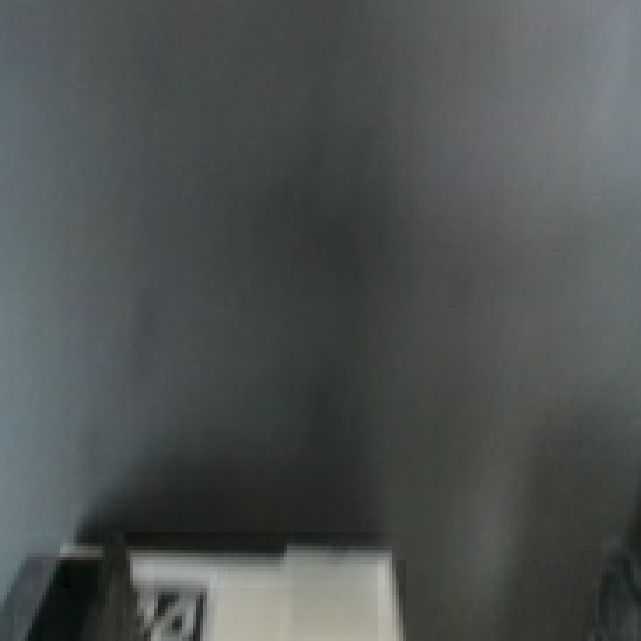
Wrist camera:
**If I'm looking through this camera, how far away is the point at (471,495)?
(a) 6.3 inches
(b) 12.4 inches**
a

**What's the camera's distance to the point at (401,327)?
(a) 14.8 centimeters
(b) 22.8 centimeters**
a

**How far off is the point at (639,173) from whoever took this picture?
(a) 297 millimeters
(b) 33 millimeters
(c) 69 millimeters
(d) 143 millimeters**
d

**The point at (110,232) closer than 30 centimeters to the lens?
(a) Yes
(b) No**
a

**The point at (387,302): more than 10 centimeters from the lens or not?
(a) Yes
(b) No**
a

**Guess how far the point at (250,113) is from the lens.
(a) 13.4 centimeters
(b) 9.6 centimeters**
a

